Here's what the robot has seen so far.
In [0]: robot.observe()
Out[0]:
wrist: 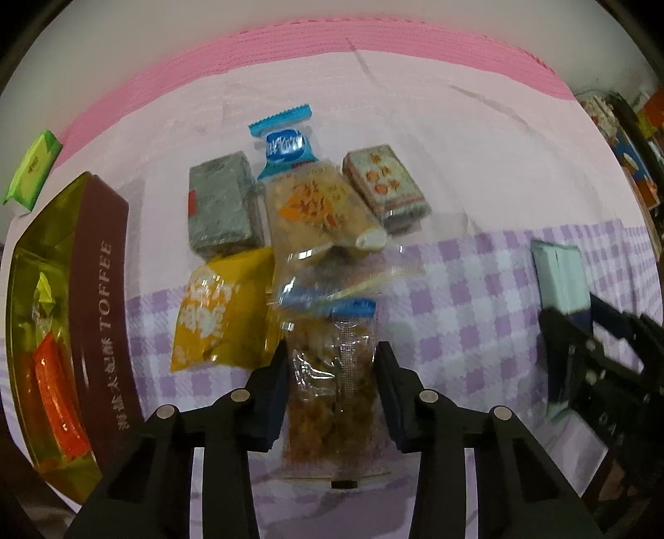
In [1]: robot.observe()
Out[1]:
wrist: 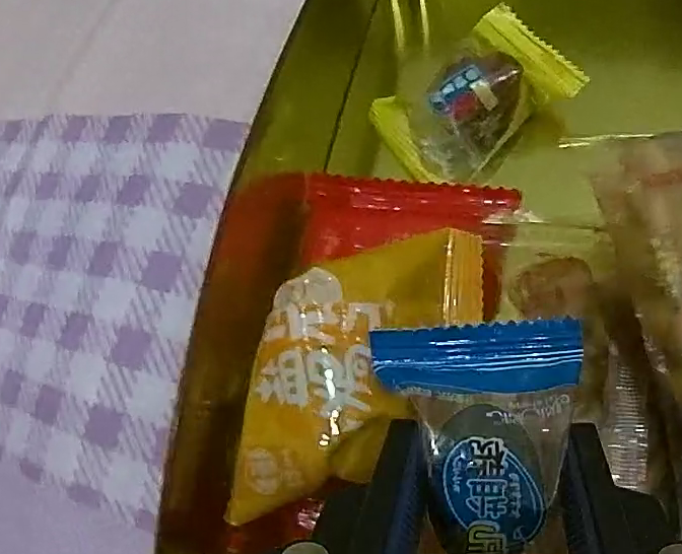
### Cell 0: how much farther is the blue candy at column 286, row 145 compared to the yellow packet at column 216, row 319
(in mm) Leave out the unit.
33

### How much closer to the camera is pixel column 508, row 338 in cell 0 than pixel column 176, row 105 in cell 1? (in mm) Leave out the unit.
105

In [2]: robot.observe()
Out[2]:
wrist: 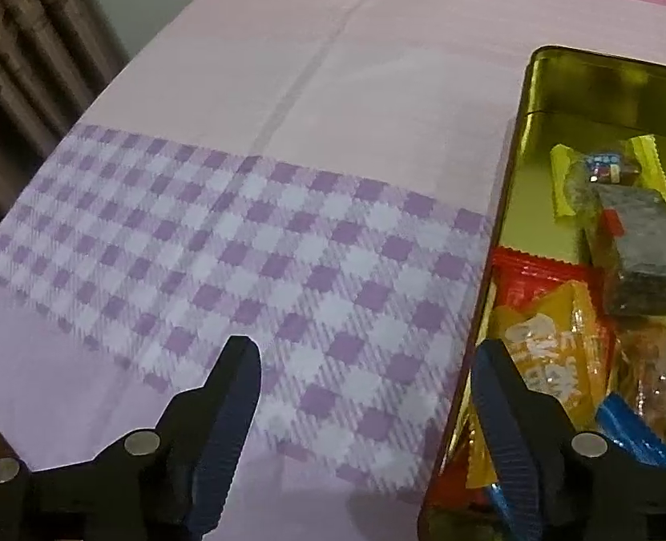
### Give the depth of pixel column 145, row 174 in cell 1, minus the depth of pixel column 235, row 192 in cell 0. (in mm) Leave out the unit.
97

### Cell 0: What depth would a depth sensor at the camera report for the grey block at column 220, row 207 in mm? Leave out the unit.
116

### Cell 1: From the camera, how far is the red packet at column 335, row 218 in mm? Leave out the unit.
174

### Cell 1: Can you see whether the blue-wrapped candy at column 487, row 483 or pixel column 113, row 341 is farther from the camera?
pixel column 113, row 341

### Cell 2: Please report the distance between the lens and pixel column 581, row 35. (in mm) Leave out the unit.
278

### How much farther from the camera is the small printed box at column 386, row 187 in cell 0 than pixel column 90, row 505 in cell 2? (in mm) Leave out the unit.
55

